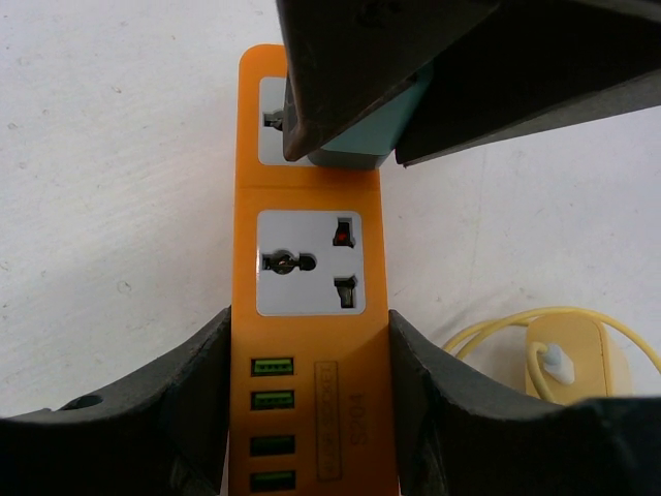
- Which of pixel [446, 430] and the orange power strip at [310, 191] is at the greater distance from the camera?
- the orange power strip at [310, 191]
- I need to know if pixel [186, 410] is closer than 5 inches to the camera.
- yes
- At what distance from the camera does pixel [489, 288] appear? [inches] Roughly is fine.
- around 7 inches
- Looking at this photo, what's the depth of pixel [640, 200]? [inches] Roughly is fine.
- around 9 inches
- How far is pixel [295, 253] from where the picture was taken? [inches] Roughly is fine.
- around 5 inches
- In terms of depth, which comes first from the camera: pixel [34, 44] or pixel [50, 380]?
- pixel [50, 380]
